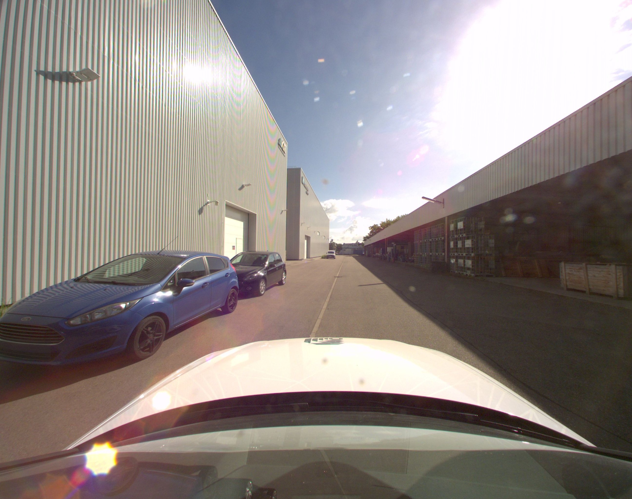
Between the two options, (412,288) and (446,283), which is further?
(446,283)

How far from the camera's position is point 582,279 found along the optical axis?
7.78 meters

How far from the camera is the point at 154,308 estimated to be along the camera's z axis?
132 inches

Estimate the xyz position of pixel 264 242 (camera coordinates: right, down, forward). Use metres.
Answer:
(-5.01, -0.46, 21.29)

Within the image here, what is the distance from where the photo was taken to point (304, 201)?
134 ft

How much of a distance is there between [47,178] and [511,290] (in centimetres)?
1447

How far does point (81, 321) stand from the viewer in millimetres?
2788

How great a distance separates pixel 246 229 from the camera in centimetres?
1899

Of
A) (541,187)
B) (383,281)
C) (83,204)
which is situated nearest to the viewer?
(83,204)

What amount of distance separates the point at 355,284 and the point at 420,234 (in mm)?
16053

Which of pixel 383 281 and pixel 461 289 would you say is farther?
pixel 383 281

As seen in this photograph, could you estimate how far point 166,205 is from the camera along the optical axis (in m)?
9.72

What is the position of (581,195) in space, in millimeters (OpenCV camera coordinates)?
(16405, -3265, 14875)

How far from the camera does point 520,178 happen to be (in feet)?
31.0

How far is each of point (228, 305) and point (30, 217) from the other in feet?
16.7

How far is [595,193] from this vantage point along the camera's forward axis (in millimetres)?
14340

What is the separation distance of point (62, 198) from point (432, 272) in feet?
58.4

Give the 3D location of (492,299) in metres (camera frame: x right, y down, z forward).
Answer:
(5.22, 1.52, 7.17)

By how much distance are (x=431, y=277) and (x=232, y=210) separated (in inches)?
535

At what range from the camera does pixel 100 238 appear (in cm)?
713

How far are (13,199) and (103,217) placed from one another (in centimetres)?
195

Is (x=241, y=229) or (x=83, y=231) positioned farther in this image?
(x=241, y=229)

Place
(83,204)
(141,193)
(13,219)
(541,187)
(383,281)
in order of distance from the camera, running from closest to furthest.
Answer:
1. (13,219)
2. (83,204)
3. (141,193)
4. (383,281)
5. (541,187)
